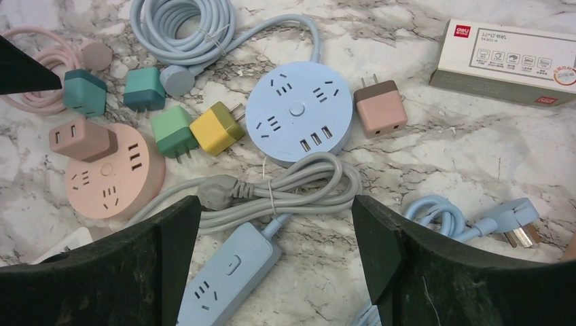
finger-to-round light blue socket hub gap ... 16.1 centimeters
the white cardboard box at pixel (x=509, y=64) lateral side vs the fingertips ... right
fingertip plane to the white cardboard box ... 14.8 centimeters
